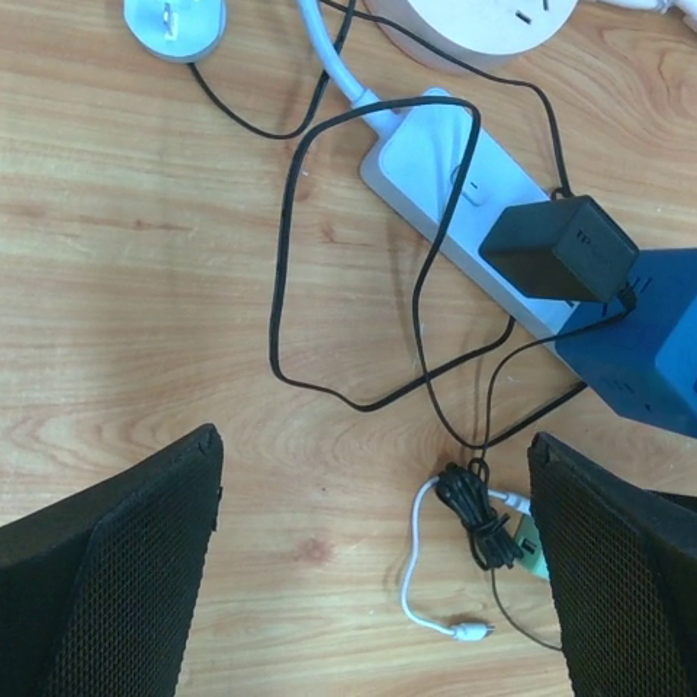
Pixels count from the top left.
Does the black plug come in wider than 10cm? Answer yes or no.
No

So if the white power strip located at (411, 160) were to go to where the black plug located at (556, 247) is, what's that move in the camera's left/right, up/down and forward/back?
4.9cm to the right, 3.9cm down and 2.7cm back

